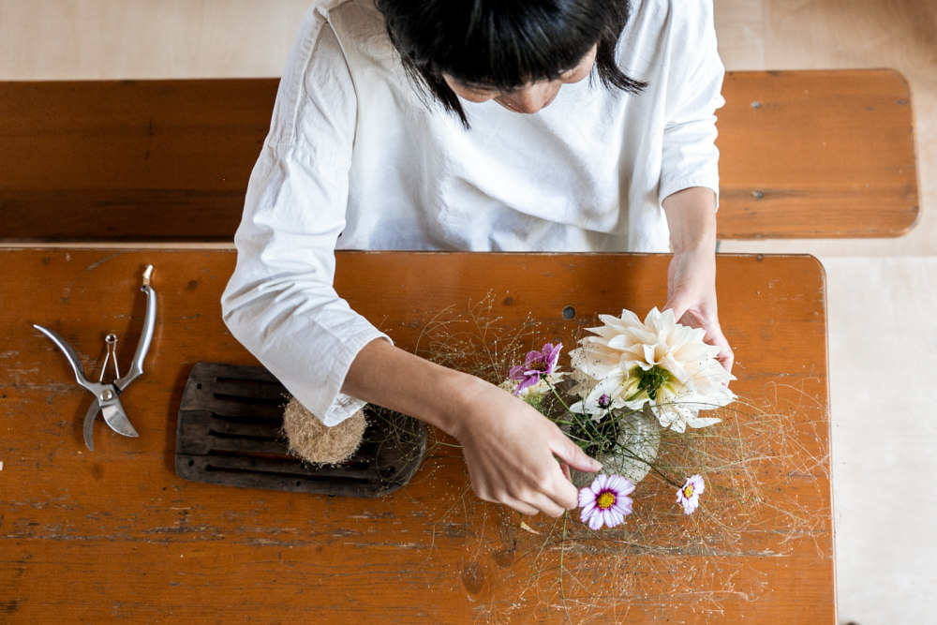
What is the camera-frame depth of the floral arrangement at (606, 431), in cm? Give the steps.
Edges: (572, 475), (733, 378)
Actual size across the line of sight ≈ 19.0 cm
Apparent size = √((733 - 572)² + (475 - 378)²) = 188 px
Focal length ≈ 700 px
Distance from the camera = focal length × actual size / apparent size = 700 × 19.0 / 188 = 70.7 cm
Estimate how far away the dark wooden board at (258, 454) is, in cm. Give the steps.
Edges: (178, 417), (426, 449)
Actual size across the line of sight ≈ 33.2 cm
Apparent size = √((426 - 178)² + (449 - 417)²) = 250 px
Distance from the camera = focal length × actual size / apparent size = 700 × 33.2 / 250 = 93.0 cm
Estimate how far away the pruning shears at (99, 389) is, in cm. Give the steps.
Edges: (36, 324), (92, 450)
Actual size across the line of sight ≈ 19.1 cm
Apparent size = √((92 - 36)² + (450 - 324)²) = 138 px
Distance from the camera = focal length × actual size / apparent size = 700 × 19.1 / 138 = 96.9 cm
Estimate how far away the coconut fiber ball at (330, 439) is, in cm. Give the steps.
Edges: (282, 426), (366, 426)
Actual size across the line of sight ≈ 10.7 cm
Apparent size = 366 - 282 = 84 px
Distance from the camera = focal length × actual size / apparent size = 700 × 10.7 / 84 = 89.2 cm
